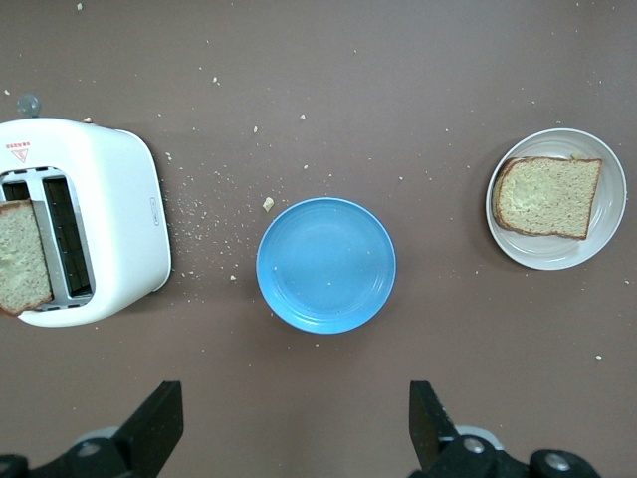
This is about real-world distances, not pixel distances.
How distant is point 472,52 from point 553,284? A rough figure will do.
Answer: 360mm
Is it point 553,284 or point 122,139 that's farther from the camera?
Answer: point 553,284
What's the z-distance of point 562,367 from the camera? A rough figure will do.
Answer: 601mm
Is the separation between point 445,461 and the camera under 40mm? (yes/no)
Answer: no
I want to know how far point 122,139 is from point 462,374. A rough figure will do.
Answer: 588mm
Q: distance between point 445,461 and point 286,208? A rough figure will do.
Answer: 483mm
